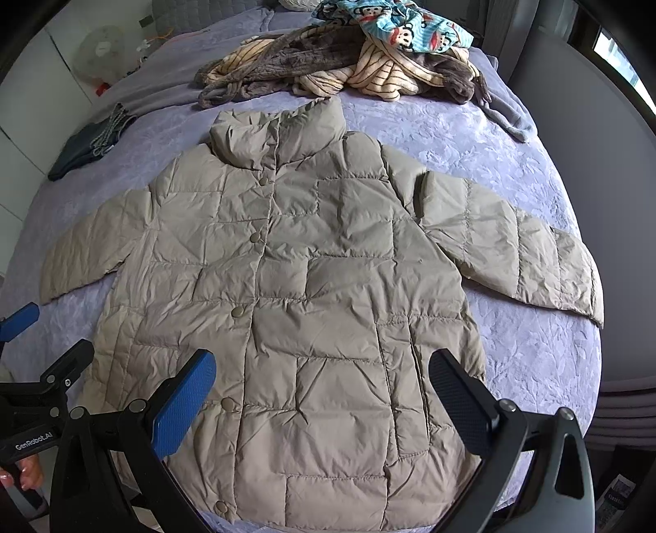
Question: What depth would a depth sensor at the camera report for the sleeve at pixel column 512, row 250? Measure in inches.
Answer: 10.9 inches.

Question: Camera-to-surface at column 275, row 194 range? Measure in inches.
Answer: 13.5 inches.

Question: Estimate depth: the surface at column 119, row 259. Measure in inches.
Answer: 12.3 inches.

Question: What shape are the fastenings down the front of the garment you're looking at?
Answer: They are small and round.

Question: How far into the scene is the surface at column 288, row 147, counting from the camera? Measure in inches.
Answer: 13.2 inches.

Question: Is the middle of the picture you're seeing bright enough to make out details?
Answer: Yes, it's well lit

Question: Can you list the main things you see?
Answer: I see a beige quilted jacket on a bed with a lavender cover, a pile of crumpled fabrics, a small fan, and black gripper parts with blue pads.

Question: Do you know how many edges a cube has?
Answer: Twelve

